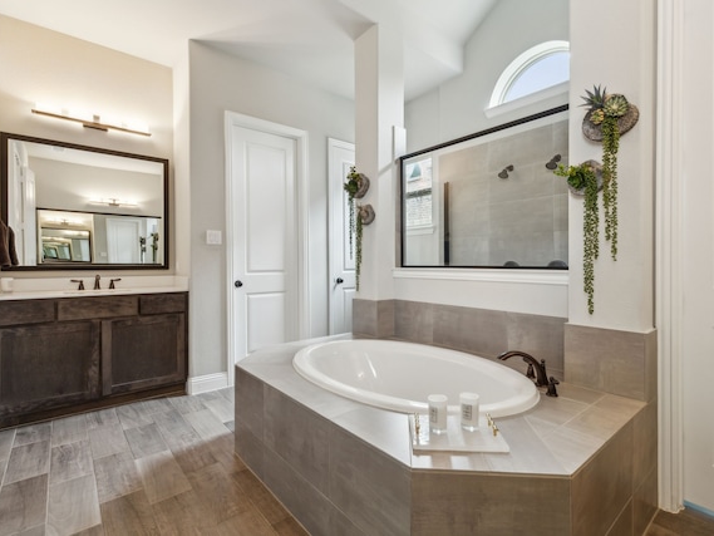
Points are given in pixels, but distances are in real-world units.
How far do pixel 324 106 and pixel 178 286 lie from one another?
2196mm

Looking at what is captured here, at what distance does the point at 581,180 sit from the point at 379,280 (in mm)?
1427

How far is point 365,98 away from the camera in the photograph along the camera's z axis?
8.68 feet

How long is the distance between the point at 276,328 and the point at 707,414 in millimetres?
2968

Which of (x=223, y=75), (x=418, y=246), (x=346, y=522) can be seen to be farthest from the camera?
(x=223, y=75)

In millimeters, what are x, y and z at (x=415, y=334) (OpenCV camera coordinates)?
(407, 454, 2504)

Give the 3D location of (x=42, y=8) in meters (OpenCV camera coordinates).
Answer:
(-2.12, -1.75, 2.59)

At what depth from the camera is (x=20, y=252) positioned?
272 cm

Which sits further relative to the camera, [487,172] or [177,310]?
[177,310]

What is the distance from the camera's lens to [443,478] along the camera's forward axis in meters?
0.95

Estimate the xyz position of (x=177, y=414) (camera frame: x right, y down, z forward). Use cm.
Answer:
(-121, 99, 255)

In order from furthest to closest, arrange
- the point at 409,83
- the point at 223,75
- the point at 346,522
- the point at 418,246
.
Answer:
the point at 409,83 > the point at 223,75 > the point at 418,246 > the point at 346,522

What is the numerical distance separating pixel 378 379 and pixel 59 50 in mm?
3356

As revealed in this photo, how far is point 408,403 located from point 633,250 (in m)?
1.05

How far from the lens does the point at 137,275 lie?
3164 millimetres

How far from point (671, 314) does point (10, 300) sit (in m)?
3.49

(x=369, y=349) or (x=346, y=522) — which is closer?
(x=346, y=522)

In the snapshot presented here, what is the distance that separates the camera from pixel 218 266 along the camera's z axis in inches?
122

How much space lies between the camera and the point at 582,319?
1.54 metres

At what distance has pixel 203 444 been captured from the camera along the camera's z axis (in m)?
2.11

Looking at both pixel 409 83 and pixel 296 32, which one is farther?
pixel 409 83

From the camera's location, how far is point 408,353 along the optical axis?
2.07 m

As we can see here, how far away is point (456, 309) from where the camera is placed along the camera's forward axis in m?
2.24
